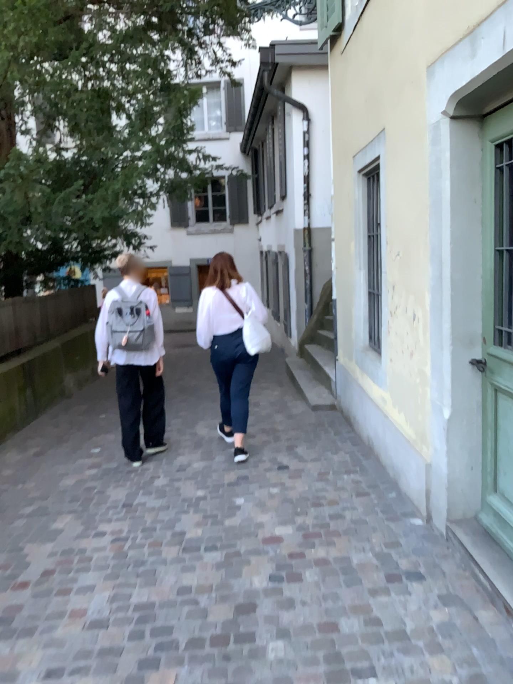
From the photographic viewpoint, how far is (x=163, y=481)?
4266 millimetres

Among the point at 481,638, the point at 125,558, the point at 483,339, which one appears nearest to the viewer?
the point at 481,638

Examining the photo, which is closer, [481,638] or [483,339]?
[481,638]

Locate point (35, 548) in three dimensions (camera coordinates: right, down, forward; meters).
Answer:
(-1.30, 1.25, 3.36)

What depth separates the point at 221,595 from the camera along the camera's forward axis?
2.66 m

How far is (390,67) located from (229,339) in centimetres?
224

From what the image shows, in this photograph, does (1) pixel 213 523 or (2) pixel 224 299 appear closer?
(1) pixel 213 523

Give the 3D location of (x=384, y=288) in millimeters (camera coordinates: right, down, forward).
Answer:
(887, -315, 3926)

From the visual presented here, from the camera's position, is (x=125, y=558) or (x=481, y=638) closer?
(x=481, y=638)

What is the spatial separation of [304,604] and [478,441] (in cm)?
115

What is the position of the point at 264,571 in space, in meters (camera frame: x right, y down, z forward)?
(0.05, 1.17, 2.83)

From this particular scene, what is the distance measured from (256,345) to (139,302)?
983mm

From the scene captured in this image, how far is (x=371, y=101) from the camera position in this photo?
3877 millimetres

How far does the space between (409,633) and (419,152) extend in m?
2.19

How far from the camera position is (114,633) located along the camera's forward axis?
245 cm

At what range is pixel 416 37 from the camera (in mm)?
2828

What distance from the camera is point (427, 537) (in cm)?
302

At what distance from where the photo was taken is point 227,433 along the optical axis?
16.0 feet

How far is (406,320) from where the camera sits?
3473 mm

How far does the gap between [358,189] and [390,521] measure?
2.69 m

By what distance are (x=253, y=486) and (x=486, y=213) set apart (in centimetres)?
237

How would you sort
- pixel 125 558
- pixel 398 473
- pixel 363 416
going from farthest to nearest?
pixel 363 416
pixel 398 473
pixel 125 558

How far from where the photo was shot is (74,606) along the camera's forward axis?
8.82ft
